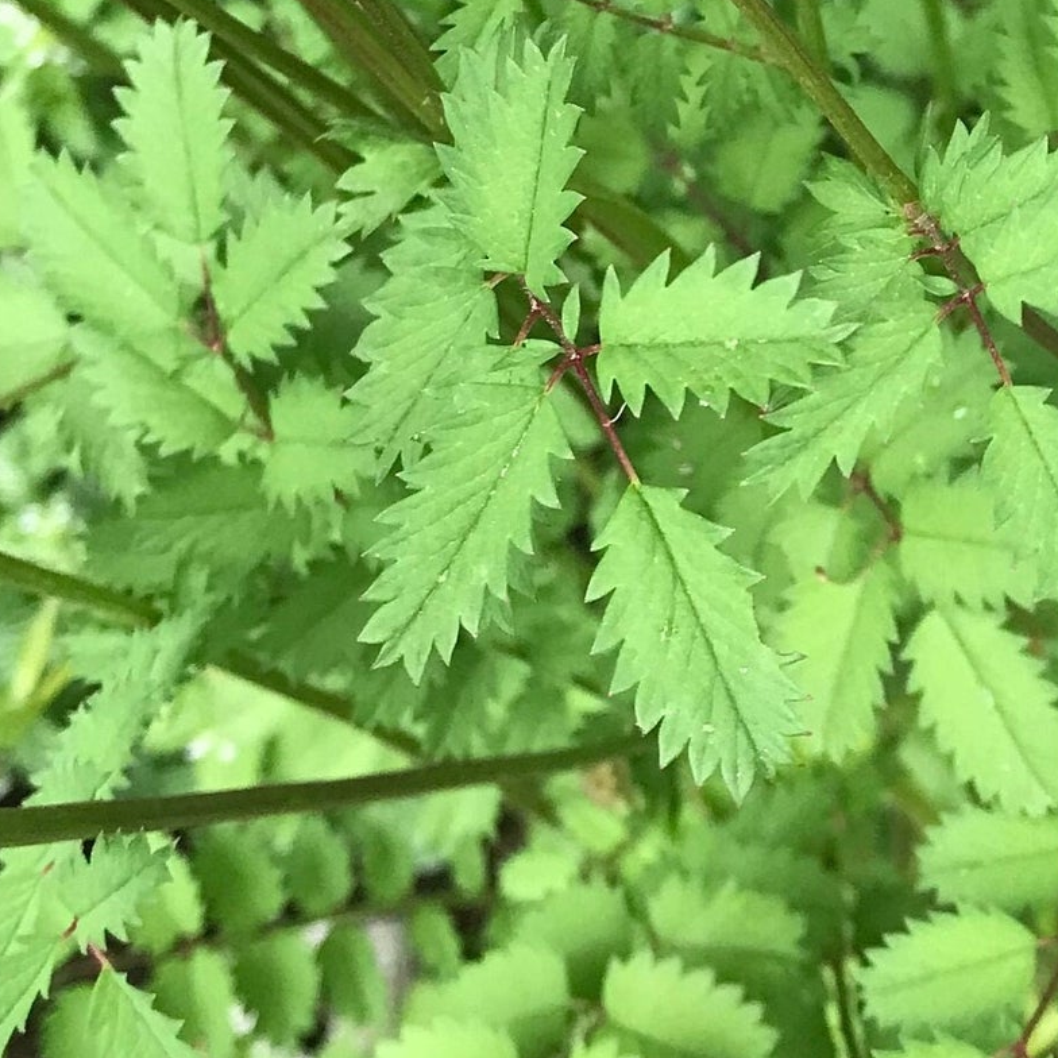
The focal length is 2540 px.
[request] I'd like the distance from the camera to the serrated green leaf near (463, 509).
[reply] ~6.8 inches
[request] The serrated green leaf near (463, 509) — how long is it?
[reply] ~0.9 inches
